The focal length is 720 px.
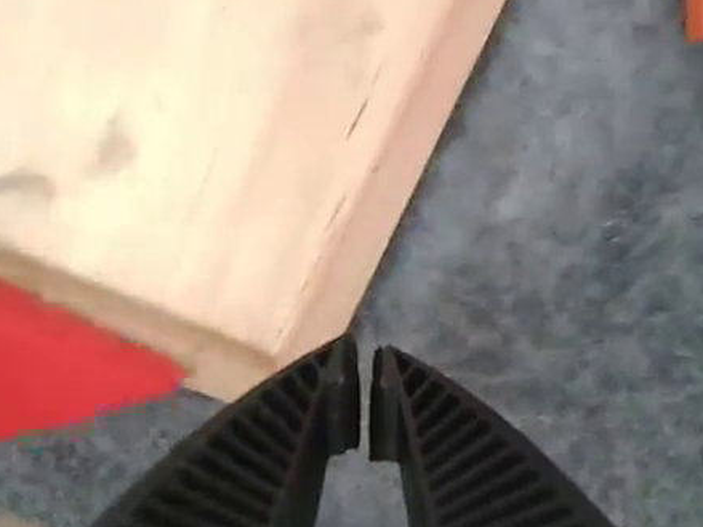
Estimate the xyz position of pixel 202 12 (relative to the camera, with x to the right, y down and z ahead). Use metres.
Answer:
(-0.031, -0.052, 0.152)

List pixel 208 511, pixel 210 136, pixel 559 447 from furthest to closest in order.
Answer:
pixel 559 447 → pixel 210 136 → pixel 208 511

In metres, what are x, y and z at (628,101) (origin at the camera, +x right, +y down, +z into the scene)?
(0.065, -0.038, 0.163)

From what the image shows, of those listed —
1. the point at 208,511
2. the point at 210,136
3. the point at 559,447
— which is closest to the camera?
the point at 208,511

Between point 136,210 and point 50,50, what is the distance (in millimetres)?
36

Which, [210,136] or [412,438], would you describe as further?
[210,136]

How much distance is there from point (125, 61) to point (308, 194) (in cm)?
4.6

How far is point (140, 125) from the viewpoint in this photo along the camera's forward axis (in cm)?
15.6

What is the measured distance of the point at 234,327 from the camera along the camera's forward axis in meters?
0.168

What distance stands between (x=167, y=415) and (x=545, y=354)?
0.091 m

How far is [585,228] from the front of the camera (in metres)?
0.169

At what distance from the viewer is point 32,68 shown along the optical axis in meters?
0.152

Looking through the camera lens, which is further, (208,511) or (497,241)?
(497,241)

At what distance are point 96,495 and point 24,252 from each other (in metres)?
0.059

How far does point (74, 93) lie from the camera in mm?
154

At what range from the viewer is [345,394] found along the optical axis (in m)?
0.117

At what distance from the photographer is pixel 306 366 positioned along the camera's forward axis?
11.9 centimetres

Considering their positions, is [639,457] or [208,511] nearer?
[208,511]

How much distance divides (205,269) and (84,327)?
2.8cm

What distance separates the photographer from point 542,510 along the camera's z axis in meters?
0.088

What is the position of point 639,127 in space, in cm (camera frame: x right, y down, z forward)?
(6.8, -3.2, 16.5)

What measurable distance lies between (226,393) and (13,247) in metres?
0.055

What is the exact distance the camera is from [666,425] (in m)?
0.182
